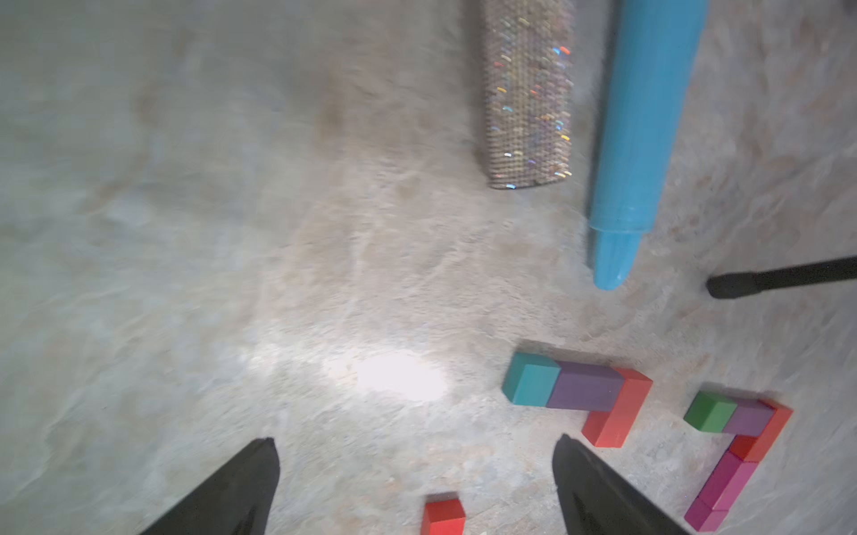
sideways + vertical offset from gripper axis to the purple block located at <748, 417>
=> right 30.2cm, down 14.0cm
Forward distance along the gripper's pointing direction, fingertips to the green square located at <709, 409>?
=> 11.9cm
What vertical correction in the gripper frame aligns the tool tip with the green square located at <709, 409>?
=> down 12.2cm
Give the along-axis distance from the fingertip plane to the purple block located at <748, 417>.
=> 12.7cm
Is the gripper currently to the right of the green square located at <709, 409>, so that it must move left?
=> no
